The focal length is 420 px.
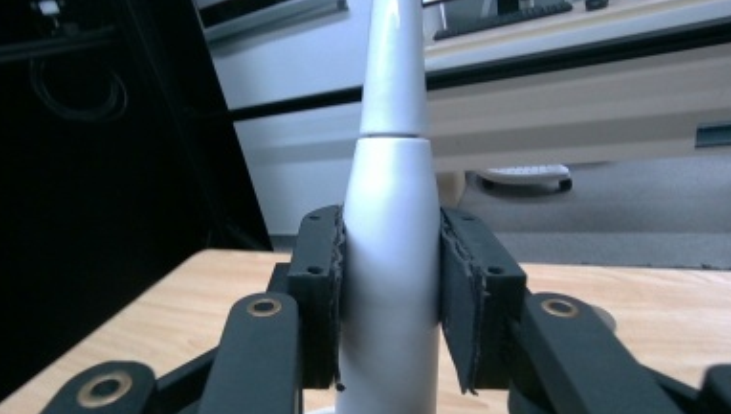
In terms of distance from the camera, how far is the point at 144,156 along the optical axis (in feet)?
4.531

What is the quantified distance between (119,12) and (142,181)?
1.689 feet

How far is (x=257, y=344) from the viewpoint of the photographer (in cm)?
6.0

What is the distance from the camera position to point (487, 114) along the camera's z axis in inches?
51.04

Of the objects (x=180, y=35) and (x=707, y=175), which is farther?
(x=707, y=175)

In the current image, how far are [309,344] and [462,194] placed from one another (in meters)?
1.960

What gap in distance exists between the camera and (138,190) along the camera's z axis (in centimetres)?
136.1

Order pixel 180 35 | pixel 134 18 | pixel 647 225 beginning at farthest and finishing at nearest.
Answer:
pixel 647 225 > pixel 180 35 > pixel 134 18

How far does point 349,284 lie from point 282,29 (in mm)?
1505

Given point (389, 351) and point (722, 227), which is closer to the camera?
point (389, 351)

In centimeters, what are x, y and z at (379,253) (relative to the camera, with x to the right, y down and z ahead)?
(0.3, 1.0, 9.2)

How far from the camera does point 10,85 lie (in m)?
1.049

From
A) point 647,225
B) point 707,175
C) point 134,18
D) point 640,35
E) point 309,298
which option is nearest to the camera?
point 309,298

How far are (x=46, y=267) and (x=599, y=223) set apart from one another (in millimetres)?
1775

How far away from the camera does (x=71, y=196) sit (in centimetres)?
117.6

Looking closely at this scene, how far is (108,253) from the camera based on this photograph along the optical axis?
4.160 feet

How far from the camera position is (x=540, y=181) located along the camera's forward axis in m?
1.808

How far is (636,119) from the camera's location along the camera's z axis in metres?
1.170

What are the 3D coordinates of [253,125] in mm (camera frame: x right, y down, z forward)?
(-431, -312, 1593)

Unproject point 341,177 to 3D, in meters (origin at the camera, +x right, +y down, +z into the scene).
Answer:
(-0.089, -0.109, 1.545)

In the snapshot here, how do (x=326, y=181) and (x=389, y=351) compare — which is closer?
(x=389, y=351)

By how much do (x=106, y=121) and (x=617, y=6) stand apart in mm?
1457

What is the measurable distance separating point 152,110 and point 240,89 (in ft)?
1.112
